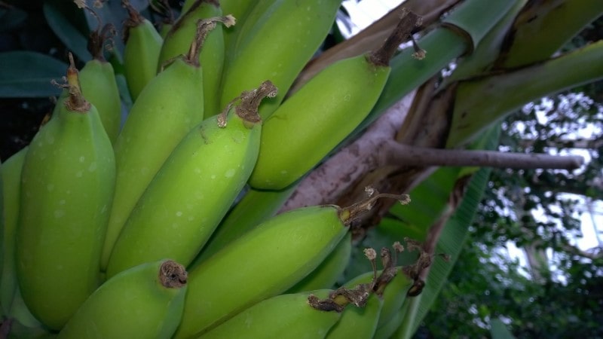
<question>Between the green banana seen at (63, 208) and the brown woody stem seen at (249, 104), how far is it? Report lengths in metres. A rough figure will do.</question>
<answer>Close to 0.11 m.</answer>
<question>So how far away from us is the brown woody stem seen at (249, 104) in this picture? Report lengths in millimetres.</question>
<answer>The brown woody stem seen at (249, 104) sits about 420 mm away.</answer>
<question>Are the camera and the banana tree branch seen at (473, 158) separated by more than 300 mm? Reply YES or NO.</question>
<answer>YES.</answer>
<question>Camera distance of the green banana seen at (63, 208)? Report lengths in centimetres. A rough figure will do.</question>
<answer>The camera is 40 cm from the green banana seen at (63, 208).</answer>
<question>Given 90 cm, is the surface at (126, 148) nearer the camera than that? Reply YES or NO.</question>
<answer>YES.</answer>
